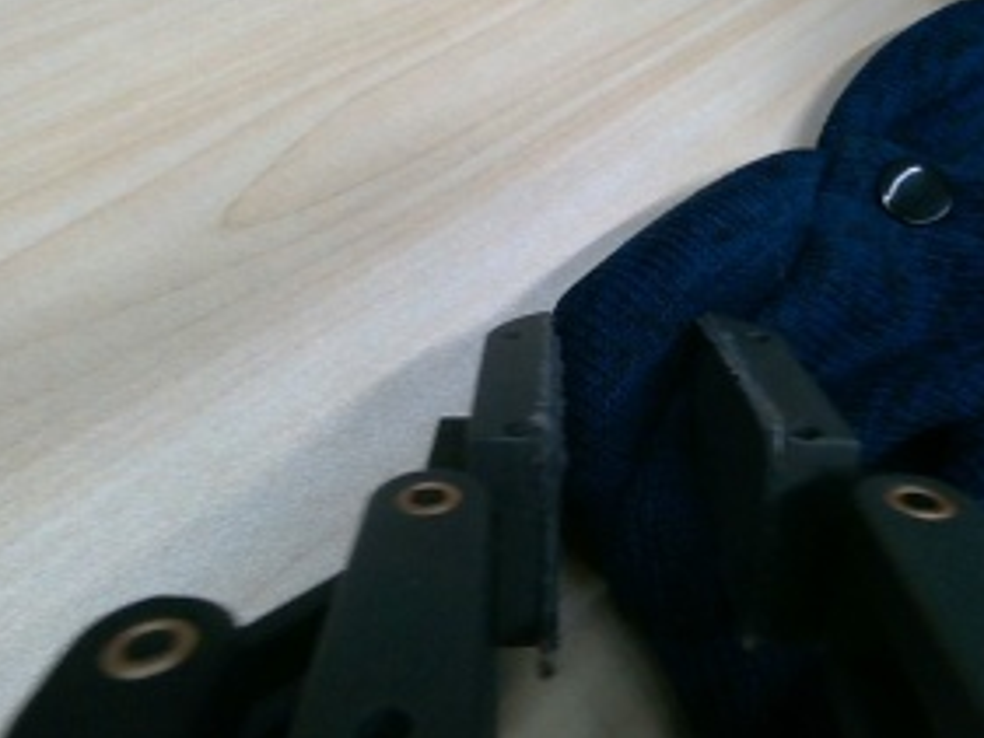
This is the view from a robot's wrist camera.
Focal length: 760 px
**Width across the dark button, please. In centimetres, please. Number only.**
1.1

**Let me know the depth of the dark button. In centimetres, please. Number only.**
11.5

